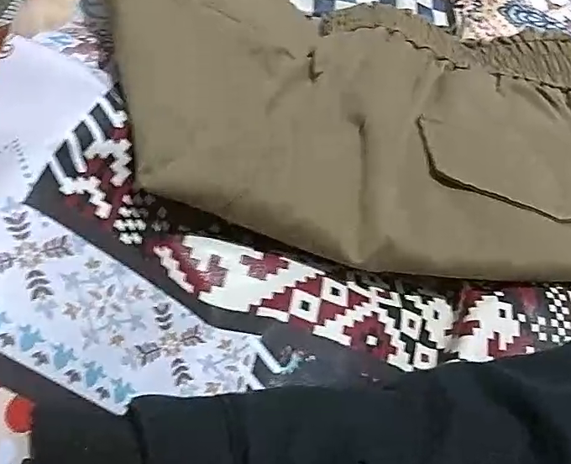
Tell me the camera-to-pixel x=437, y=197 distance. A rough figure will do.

approximately 20 centimeters

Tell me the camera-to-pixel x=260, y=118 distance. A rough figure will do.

approximately 19 centimeters

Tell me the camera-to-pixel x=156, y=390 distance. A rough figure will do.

approximately 13 centimeters

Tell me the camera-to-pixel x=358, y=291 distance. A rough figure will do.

approximately 18 centimeters

